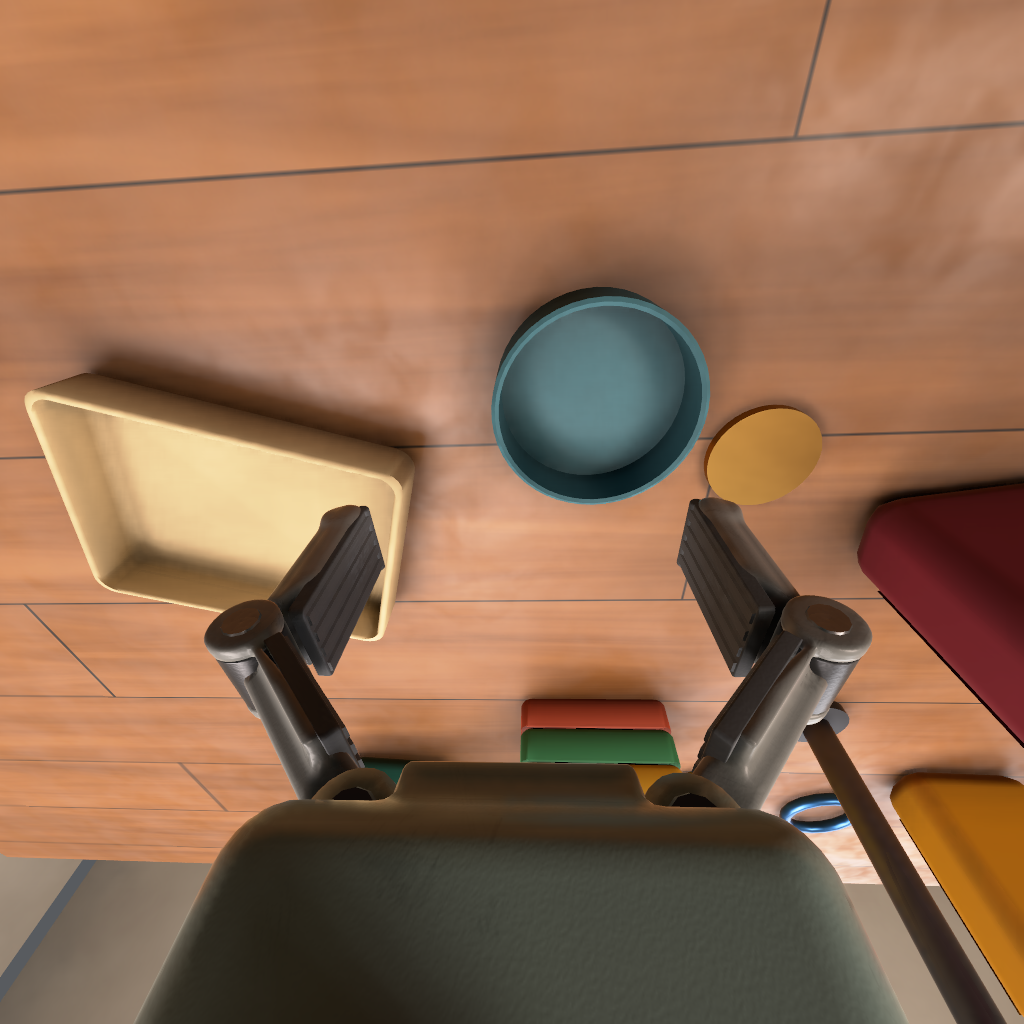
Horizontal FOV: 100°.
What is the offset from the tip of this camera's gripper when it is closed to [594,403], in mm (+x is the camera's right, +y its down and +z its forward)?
(33, -56, 60)

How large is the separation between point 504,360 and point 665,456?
8.5 cm

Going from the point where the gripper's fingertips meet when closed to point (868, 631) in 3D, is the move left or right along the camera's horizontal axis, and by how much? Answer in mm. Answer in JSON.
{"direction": "right", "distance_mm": 64}

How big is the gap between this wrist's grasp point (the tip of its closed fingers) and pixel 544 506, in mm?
98

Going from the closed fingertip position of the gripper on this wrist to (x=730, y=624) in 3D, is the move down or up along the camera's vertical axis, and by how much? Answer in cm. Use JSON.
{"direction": "down", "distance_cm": 2.1}

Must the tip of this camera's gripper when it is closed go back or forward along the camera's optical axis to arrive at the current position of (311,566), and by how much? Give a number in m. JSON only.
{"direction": "back", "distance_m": 0.029}

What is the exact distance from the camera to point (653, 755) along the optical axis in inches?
11.51

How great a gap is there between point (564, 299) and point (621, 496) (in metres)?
0.087

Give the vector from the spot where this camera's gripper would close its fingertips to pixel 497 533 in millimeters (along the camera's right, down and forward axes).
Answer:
(-13, 6, 108)

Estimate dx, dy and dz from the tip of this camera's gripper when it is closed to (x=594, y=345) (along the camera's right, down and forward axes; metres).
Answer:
(0.030, -0.077, 0.046)

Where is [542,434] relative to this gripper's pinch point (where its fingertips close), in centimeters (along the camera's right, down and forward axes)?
(1.0, -4.4, 7.0)

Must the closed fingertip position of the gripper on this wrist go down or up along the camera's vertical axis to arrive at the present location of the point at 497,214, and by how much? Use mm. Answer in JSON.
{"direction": "up", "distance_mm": 118}

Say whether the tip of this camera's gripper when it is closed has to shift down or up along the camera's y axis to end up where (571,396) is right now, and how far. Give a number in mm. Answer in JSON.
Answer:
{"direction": "up", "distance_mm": 59}

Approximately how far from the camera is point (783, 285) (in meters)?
0.170

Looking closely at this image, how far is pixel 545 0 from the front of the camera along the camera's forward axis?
13.0cm

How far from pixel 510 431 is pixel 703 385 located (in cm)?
8.5

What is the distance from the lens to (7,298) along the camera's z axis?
183mm

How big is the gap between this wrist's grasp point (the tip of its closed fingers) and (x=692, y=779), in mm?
83

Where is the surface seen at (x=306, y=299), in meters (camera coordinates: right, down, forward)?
(-0.086, -0.089, 0.179)

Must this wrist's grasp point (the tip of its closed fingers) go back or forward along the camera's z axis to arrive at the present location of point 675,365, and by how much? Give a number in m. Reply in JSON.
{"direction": "forward", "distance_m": 0.049}
